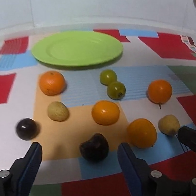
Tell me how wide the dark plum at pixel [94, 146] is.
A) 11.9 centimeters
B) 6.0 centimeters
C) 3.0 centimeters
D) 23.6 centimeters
C) 3.0 centimeters
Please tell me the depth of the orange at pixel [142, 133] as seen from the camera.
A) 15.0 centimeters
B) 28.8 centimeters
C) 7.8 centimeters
A) 15.0 centimeters
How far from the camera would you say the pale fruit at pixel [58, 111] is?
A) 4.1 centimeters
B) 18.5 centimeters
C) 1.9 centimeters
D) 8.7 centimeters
B) 18.5 centimeters
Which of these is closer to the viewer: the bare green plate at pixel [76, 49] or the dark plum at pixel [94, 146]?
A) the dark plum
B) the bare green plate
A) the dark plum
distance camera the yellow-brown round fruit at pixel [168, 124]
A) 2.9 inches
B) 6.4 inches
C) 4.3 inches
B) 6.4 inches
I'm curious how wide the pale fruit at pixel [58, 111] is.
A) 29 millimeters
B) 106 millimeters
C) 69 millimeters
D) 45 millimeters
A) 29 millimeters
